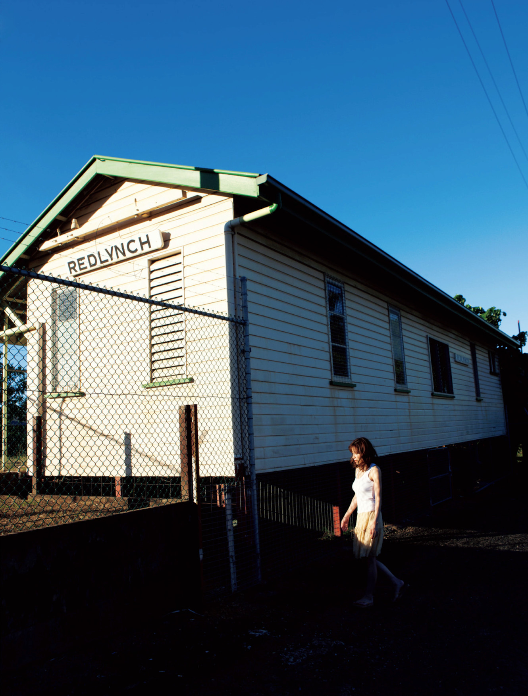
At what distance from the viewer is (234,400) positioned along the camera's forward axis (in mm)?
6457

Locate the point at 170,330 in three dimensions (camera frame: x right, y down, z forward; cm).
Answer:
(-128, -24, 719)

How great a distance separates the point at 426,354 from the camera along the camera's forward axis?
13.6m

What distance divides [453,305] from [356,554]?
1052 cm

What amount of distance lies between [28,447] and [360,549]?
5.97m

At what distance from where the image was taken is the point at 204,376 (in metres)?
6.68

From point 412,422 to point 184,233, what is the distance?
729cm

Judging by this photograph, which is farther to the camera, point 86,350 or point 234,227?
point 86,350

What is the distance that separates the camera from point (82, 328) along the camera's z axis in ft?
27.1

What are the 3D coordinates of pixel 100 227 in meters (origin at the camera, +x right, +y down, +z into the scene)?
(-2.59, -1.91, 8.31)

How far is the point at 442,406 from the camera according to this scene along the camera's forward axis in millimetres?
14188

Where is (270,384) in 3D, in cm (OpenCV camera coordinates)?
(9, 48, 702)

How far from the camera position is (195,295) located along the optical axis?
699cm

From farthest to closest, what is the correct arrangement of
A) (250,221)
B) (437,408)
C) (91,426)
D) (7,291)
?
(437,408) > (7,291) > (91,426) > (250,221)

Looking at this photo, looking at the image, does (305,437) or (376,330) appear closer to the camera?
(305,437)

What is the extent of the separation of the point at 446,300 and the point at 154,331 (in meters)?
9.01

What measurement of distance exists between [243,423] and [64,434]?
136 inches

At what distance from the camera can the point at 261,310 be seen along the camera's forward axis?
7051mm

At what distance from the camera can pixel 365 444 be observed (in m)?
5.45

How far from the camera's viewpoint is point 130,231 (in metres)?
8.03

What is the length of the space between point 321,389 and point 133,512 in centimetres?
435

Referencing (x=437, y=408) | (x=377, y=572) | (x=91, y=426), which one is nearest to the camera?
(x=377, y=572)

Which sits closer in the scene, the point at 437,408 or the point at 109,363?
the point at 109,363
